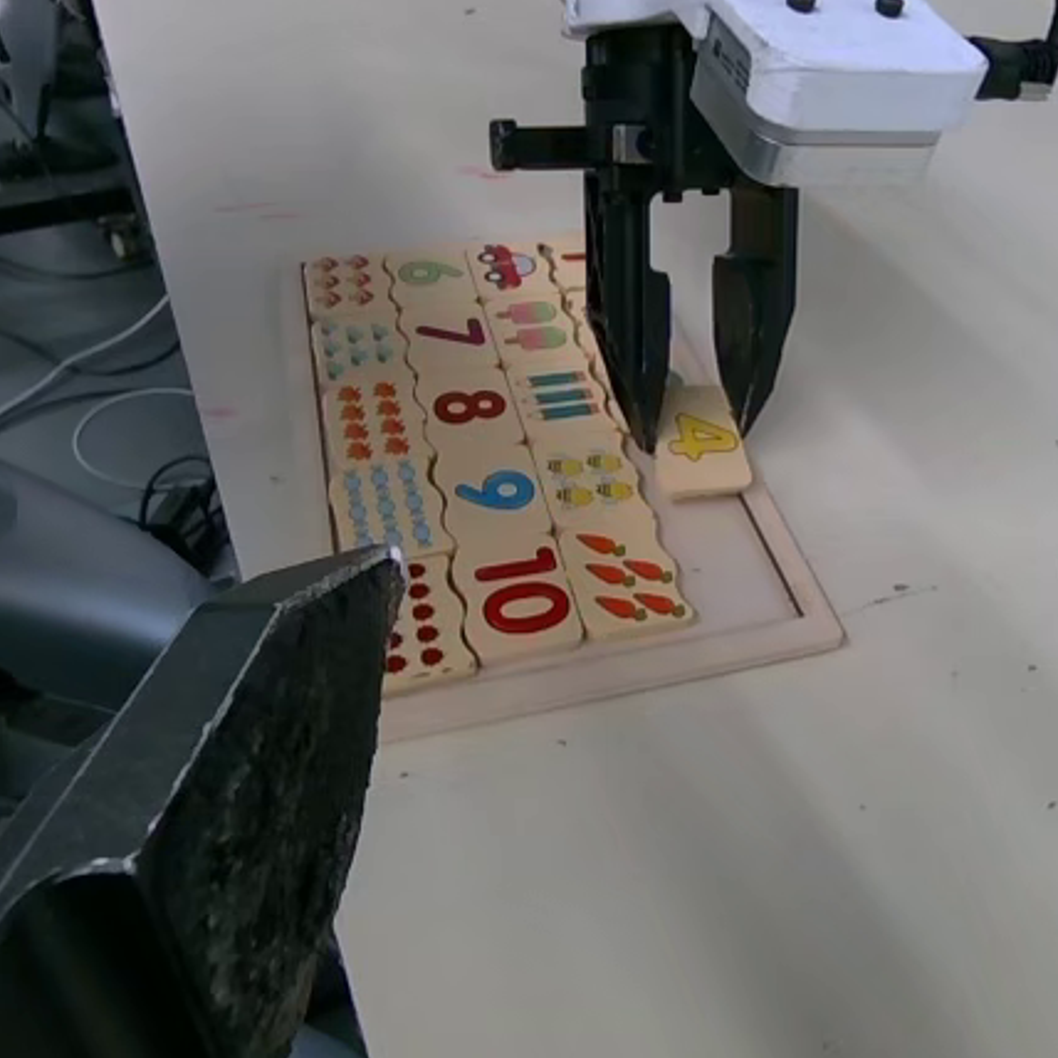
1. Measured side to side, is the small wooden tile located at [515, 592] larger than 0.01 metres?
yes
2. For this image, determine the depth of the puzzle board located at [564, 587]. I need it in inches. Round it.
~10 inches
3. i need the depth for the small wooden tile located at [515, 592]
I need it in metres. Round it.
~0.24 metres
